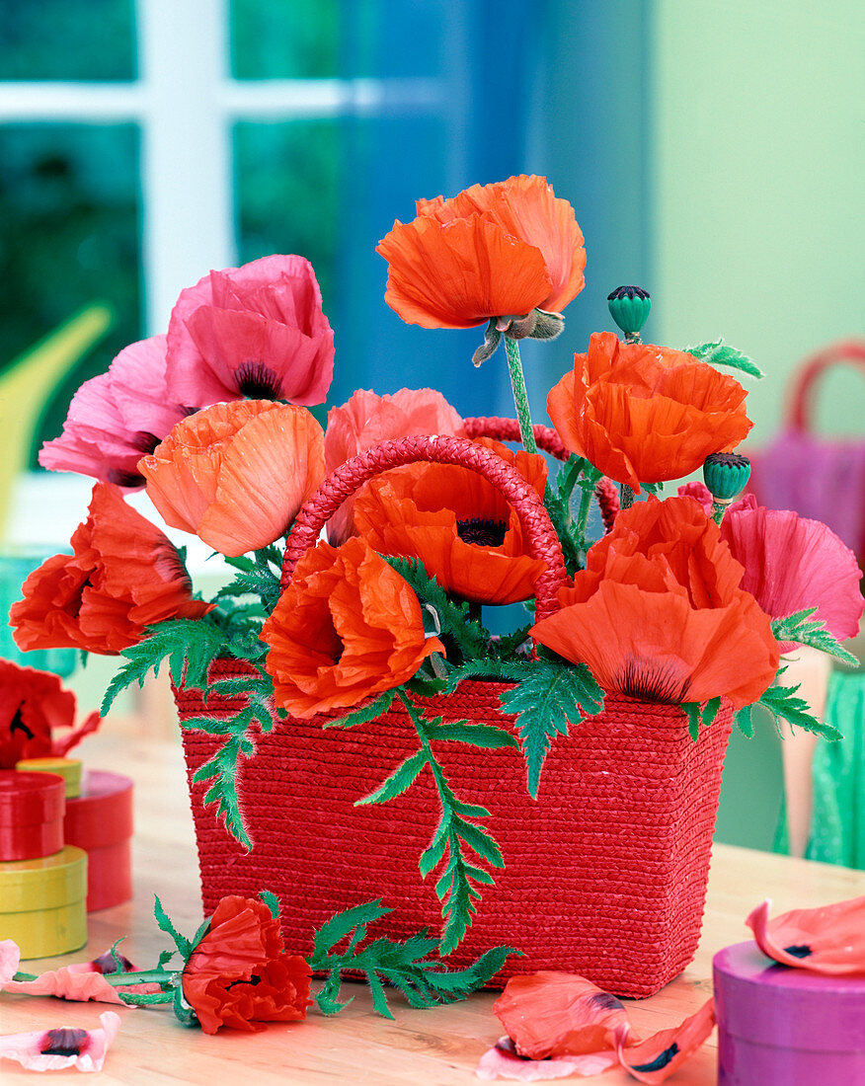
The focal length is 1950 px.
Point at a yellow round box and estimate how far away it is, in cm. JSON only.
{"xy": [56, 767], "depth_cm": 128.4}
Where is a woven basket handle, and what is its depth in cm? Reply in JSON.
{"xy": [436, 454], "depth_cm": 100.9}
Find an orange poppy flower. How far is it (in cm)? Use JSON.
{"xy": [664, 612], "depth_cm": 91.2}
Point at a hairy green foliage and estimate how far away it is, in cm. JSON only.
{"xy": [392, 965], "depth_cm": 104.4}
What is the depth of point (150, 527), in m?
1.06
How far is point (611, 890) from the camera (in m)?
1.03
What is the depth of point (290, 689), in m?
0.97
